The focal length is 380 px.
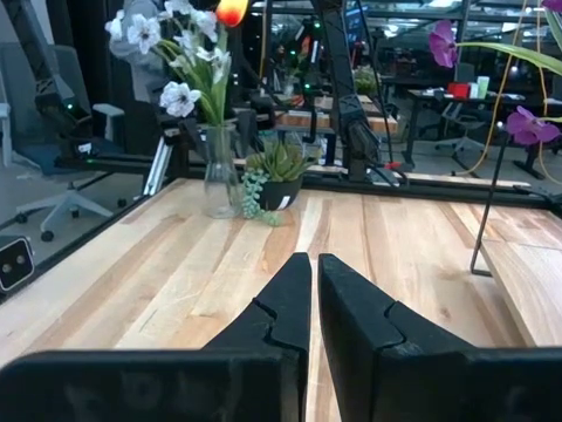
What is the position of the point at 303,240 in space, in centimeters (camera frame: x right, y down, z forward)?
(3.3, 4.3, 54.5)

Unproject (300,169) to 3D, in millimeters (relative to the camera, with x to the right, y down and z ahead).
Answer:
(31, -68, 618)

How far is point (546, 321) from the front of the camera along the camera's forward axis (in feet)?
1.056

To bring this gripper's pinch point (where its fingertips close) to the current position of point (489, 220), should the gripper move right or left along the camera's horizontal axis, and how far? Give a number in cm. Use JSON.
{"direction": "right", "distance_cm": 34.5}

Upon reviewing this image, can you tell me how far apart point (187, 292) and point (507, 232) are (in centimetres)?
50.0

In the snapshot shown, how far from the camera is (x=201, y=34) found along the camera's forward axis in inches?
19.44

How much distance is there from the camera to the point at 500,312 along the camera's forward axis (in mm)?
402

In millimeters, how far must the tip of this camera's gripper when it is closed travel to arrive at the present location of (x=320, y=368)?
242

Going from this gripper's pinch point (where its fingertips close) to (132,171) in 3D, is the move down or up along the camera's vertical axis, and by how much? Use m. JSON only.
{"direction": "up", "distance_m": 0.101}

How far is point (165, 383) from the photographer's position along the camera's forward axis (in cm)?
3.4

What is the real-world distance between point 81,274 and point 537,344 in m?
0.458

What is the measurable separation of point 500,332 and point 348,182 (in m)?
0.424

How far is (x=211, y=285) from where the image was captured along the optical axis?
43.0cm

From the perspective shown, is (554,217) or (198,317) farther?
(554,217)

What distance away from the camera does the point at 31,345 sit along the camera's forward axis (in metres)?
0.331

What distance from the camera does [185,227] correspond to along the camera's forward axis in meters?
0.569

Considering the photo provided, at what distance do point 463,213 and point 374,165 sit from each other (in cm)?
19.0

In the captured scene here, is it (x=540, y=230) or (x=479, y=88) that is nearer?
(x=540, y=230)

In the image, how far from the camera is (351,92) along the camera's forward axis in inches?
27.38

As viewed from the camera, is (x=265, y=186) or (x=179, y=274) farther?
(x=265, y=186)

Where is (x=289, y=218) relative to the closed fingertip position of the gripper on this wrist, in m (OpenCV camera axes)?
(0.002, -0.005, 0.510)

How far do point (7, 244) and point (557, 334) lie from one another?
51.4cm

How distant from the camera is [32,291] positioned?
403mm

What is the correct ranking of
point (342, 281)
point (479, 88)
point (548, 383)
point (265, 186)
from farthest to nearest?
point (479, 88), point (265, 186), point (342, 281), point (548, 383)

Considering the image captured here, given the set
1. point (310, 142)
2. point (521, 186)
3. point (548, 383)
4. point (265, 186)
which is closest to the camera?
point (548, 383)

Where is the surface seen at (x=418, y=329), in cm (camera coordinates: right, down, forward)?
(2.3, 2.0, 6.2)

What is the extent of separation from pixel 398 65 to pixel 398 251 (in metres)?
4.383
